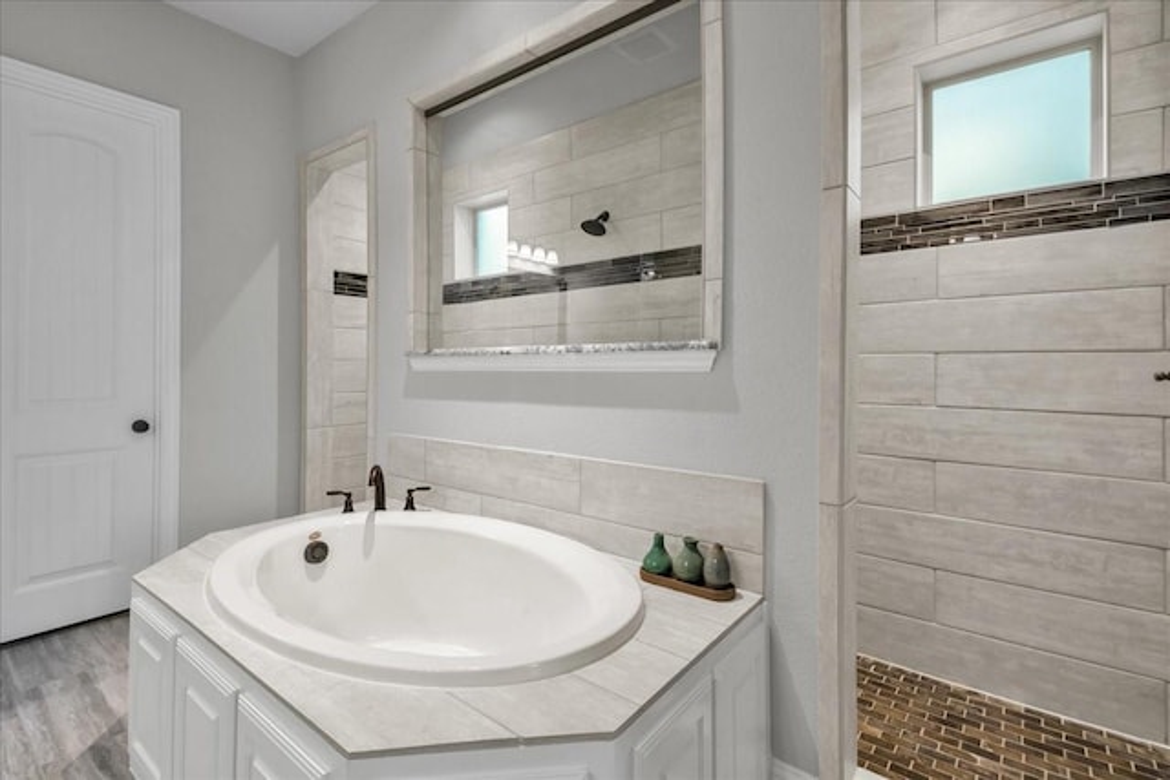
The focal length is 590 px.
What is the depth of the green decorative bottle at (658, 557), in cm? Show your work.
Endpoints: (656, 532), (656, 575)
Real size ≈ 11.5 cm
Size in pixels = 575 − 532 = 43 px
Distance from the camera = focal length × real size / size in pixels = 590 × 11.5 / 43 = 157.8 cm
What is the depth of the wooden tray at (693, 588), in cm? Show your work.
Endpoints: (639, 577), (737, 595)
Real size ≈ 25.1 cm
Size in pixels = √((737 − 639)² + (595 − 577)²) = 100 px
Distance from the camera = focal length × real size / size in pixels = 590 × 25.1 / 100 = 148.1 cm
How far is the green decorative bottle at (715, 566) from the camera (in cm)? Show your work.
Endpoints: (715, 542), (718, 589)
Real size ≈ 11.8 cm
Size in pixels = √((718 − 715)² + (589 − 542)²) = 47 px
Distance from the camera = focal length × real size / size in pixels = 590 × 11.8 / 47 = 148.1 cm
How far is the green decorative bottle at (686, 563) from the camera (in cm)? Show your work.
Endpoints: (690, 537), (687, 583)
Real size ≈ 11.9 cm
Size in pixels = √((690 − 687)² + (583 − 537)²) = 46 px
Distance from the camera = focal length × real size / size in pixels = 590 × 11.9 / 46 = 152.6 cm
